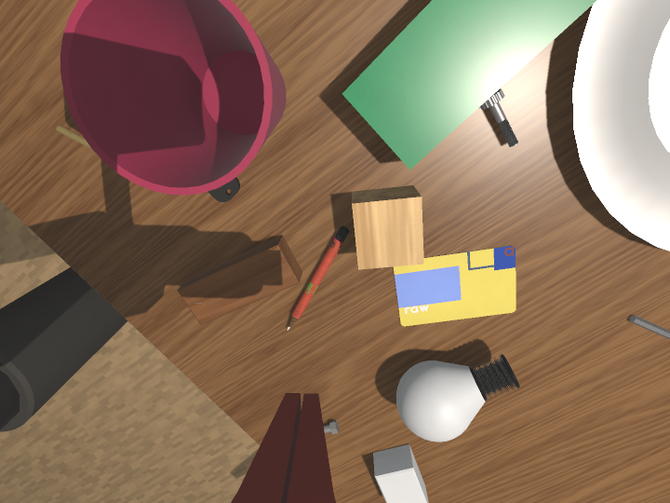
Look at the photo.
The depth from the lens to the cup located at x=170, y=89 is 20.9 centimetres.
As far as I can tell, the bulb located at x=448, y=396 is 26.7 centimetres from the camera.
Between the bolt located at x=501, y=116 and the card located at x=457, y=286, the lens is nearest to the bolt.
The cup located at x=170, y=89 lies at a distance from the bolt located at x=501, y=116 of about 19.0 centimetres.
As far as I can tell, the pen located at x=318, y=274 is 28.2 centimetres from the camera.
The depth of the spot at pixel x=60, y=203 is 27.8 centimetres.
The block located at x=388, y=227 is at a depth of 24.0 centimetres.
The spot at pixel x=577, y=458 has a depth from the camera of 34.4 centimetres.
